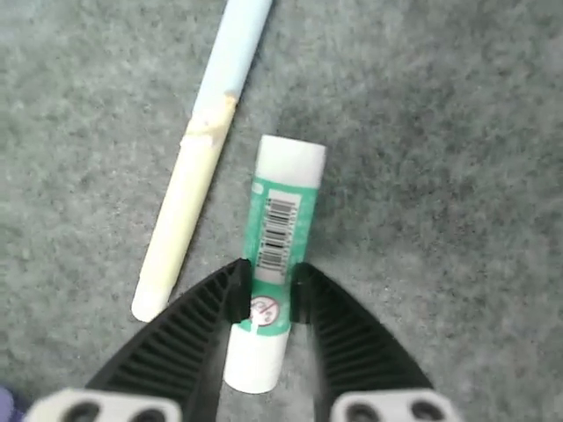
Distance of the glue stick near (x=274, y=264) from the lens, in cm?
11.9 cm
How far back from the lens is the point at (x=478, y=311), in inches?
5.2 in
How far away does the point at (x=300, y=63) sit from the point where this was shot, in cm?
12.4 cm
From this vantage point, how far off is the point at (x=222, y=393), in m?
0.143 m
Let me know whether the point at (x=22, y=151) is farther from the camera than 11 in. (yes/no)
no
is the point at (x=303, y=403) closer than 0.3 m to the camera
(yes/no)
yes
